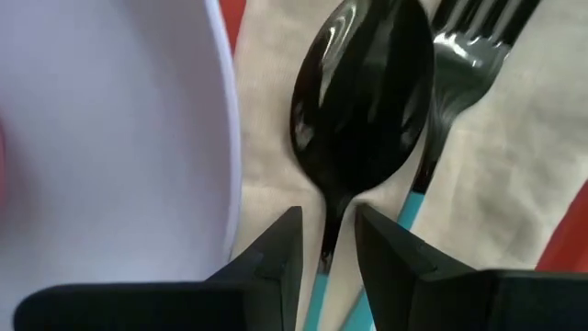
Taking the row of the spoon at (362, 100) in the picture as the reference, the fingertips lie below it.
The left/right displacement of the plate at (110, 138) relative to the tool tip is 83 mm to the left.
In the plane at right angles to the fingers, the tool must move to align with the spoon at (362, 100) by 11 mm to the right and 42 mm up.
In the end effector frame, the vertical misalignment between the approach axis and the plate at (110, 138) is 26 mm up.
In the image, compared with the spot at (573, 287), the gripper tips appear higher.
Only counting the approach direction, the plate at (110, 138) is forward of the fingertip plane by 15 mm.
